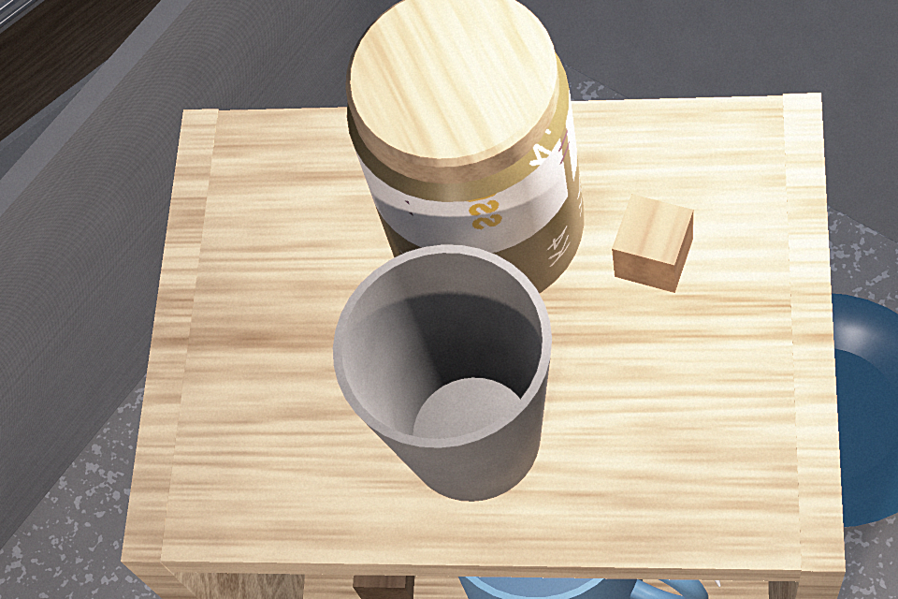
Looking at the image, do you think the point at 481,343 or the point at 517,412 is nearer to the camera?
the point at 517,412

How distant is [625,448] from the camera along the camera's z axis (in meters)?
0.592

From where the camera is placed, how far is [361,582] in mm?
793

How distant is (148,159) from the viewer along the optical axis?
124.4 cm

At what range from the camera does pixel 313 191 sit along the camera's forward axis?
0.655 m

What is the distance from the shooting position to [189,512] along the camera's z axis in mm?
604

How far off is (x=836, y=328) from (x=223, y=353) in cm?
80.9

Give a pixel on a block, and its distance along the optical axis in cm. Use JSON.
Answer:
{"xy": [653, 242], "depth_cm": 59.9}

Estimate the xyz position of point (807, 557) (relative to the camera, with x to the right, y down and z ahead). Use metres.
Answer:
(0.124, 0.089, 0.566)

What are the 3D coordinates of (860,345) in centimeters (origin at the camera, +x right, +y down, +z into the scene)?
(33.2, 3.7, 132.7)

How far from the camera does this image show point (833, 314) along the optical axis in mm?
1334

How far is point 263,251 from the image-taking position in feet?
2.122

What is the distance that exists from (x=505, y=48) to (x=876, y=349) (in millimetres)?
858

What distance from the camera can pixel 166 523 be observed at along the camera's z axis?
0.604 metres

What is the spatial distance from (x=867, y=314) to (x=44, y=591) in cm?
70.6

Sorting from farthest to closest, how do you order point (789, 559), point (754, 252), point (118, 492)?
point (118, 492) > point (754, 252) > point (789, 559)

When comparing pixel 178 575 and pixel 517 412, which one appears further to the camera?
pixel 178 575

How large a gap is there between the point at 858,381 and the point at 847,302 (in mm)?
65
